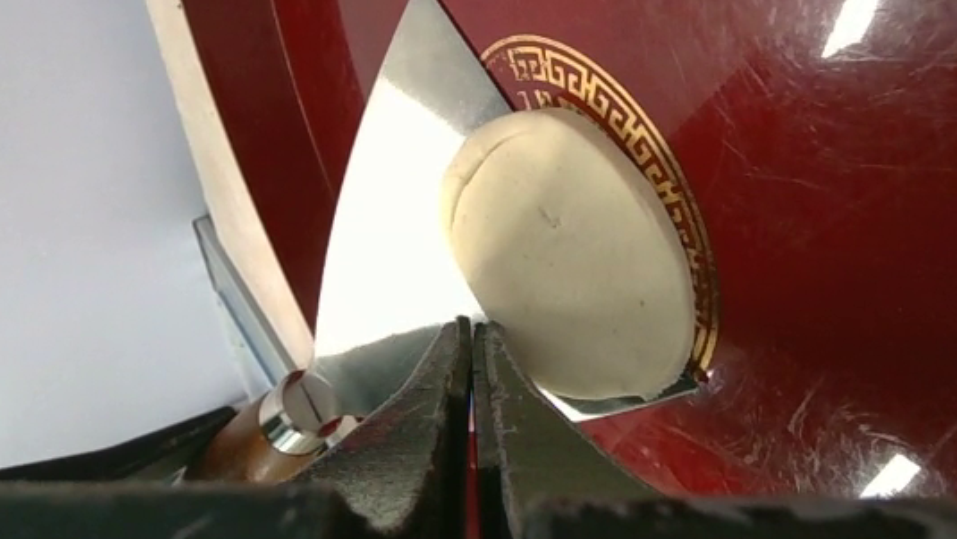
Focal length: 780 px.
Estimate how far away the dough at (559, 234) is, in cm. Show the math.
Physical size ≈ 5.2 cm
Edges: (498, 118), (645, 396)
Size in pixels = √((645 − 498)² + (396 − 118)²) = 314 px
Depth = focal length × physical size / size in pixels = 780 × 5.2 / 314 = 12.9 cm
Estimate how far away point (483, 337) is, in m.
0.132
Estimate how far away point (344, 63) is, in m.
0.198
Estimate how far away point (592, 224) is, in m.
0.120
